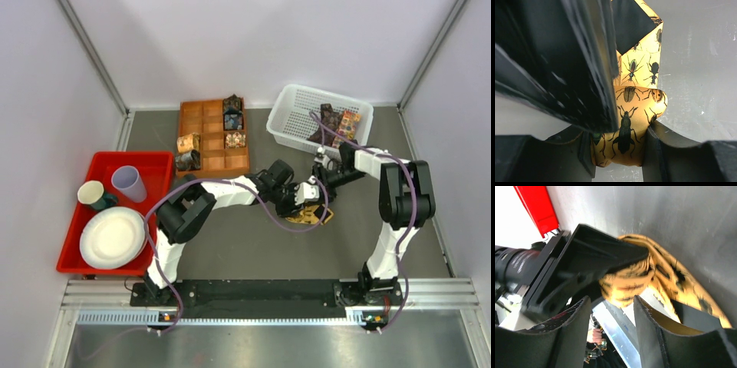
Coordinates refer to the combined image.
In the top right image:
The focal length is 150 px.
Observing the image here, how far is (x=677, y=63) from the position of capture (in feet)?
0.49

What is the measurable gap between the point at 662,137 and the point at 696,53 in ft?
0.36

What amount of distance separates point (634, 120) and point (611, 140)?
0.02 metres

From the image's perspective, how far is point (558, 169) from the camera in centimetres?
5.1

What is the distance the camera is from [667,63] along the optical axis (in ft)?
0.49

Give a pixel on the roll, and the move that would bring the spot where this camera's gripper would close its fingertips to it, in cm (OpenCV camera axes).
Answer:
(638, 102), offset (1.3, -1.1, -4.9)

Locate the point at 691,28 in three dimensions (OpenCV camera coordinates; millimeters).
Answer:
(74, -63, 147)

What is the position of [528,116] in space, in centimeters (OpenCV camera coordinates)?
(-9.5, 2.6, 15.5)

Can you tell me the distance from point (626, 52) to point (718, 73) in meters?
0.10

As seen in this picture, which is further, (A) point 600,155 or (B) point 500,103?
(B) point 500,103

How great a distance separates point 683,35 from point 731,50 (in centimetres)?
5.1

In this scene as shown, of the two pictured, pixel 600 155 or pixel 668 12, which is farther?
pixel 668 12

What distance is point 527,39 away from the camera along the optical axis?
3.9 cm

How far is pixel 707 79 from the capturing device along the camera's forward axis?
0.15 m

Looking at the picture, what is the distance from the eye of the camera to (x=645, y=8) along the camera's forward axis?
0.14m

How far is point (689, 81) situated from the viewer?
0.491 feet

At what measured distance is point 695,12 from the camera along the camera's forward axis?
14.6cm
